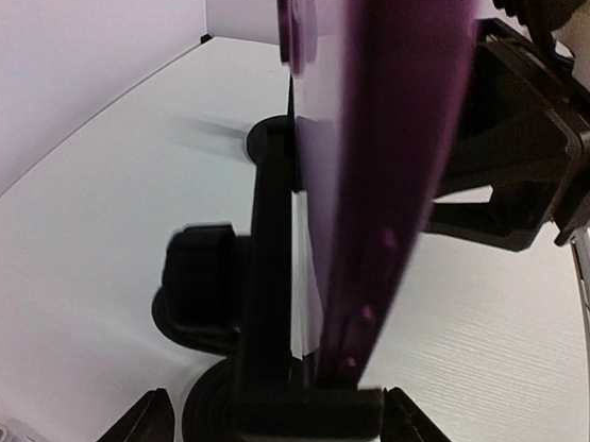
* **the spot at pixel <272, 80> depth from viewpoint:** 59 cm.
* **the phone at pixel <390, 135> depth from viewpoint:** 4 cm.
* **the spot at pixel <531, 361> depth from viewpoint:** 27 cm.
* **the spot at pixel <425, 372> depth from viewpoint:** 27 cm.
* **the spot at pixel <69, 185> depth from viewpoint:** 38 cm.
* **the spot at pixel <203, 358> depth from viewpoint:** 26 cm.
